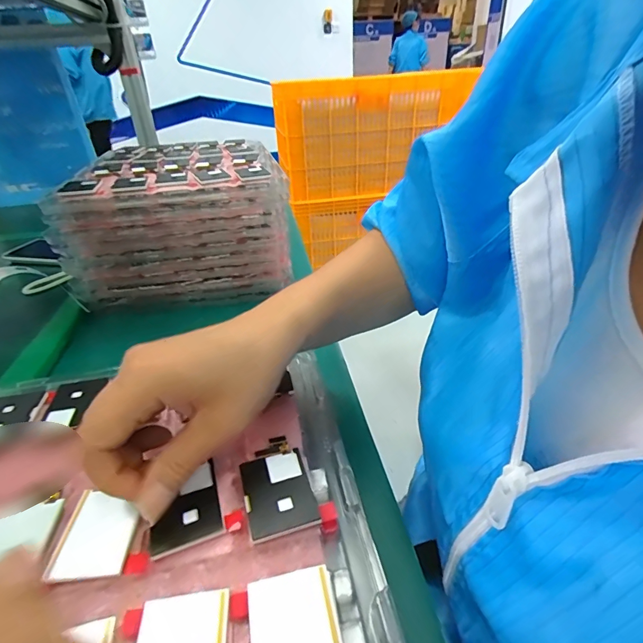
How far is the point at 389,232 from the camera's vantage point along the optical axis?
1.069ft

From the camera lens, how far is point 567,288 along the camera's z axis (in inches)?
5.27

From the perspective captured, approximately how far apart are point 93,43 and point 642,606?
1148 mm

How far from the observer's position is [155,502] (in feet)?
0.612

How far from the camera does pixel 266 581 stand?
17.3cm

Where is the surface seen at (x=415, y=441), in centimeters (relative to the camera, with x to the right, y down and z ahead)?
(26.8, 34.4, 113.2)

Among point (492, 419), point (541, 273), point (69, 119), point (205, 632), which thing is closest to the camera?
point (541, 273)

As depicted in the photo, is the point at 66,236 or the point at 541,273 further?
the point at 66,236

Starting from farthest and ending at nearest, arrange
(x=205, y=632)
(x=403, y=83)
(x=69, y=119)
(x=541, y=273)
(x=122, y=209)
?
(x=403, y=83), (x=69, y=119), (x=122, y=209), (x=205, y=632), (x=541, y=273)

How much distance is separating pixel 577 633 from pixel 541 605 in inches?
0.53

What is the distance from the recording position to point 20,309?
1.650 feet

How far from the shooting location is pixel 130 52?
872mm

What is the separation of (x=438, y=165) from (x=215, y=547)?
0.236 meters

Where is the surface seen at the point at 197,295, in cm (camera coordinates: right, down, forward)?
(-15.5, -3.3, 49.4)

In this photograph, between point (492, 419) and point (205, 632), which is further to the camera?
point (492, 419)

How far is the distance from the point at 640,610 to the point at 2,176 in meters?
1.250

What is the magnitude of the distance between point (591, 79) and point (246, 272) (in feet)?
1.241

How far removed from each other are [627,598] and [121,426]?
0.204 meters

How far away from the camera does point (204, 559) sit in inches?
7.46

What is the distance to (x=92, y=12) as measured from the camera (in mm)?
751

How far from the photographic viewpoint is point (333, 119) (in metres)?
1.309

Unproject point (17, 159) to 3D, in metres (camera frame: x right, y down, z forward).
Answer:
(-0.715, -0.380, 0.932)

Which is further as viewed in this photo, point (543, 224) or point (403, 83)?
point (403, 83)
